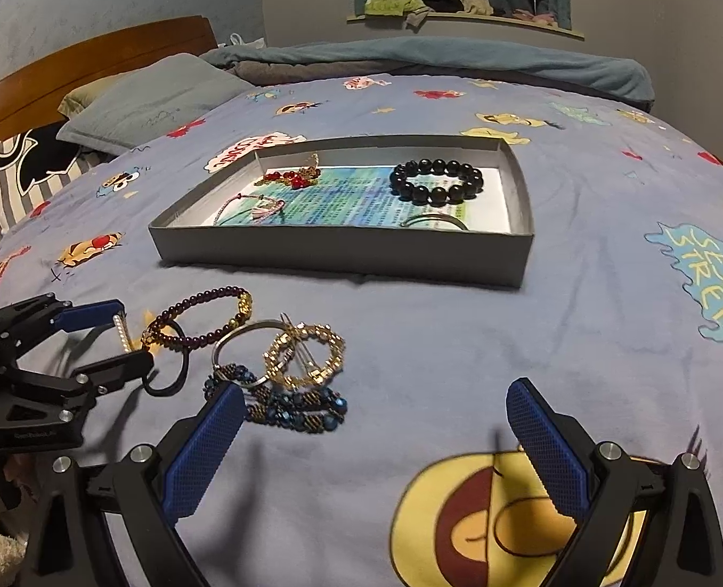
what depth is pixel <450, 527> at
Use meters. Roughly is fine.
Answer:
about 0.10 meters
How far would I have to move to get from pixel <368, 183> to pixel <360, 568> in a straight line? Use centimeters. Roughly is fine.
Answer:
about 30 centimeters
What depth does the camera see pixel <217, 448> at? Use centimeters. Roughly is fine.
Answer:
about 9 centimeters
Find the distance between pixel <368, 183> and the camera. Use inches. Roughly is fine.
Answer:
about 12 inches
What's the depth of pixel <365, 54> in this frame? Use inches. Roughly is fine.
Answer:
about 38 inches
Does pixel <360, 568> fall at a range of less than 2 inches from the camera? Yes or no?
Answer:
no
